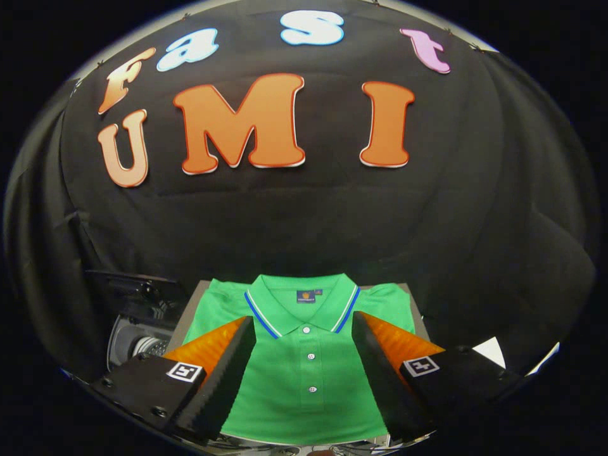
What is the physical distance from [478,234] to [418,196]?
403mm

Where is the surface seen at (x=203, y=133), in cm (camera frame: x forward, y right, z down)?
(50.8, -29.7, -32.9)

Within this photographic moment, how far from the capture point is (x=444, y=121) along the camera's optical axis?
48.3cm

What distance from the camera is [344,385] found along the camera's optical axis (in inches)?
7.10

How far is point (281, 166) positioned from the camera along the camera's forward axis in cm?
58.3

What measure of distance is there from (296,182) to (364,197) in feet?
0.74

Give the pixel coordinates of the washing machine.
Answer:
[135, 329]

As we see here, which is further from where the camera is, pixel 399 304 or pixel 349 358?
pixel 399 304

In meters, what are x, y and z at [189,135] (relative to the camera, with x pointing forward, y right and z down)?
(0.507, -0.350, -0.329)

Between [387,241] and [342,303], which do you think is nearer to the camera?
[342,303]

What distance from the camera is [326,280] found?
0.34m

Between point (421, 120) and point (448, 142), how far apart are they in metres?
0.14

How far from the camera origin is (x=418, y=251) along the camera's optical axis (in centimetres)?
75.1

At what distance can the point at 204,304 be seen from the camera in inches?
11.66

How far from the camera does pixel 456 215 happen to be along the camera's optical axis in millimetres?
659

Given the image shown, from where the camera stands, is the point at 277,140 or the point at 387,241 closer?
the point at 277,140

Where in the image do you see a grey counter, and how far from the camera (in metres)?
[191, 305], 0.300 metres

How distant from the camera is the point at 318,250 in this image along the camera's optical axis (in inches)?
29.50

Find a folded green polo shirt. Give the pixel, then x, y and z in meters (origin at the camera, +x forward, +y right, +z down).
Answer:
[306, 380], at (0.188, 0.004, 0.214)

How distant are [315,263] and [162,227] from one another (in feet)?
2.11
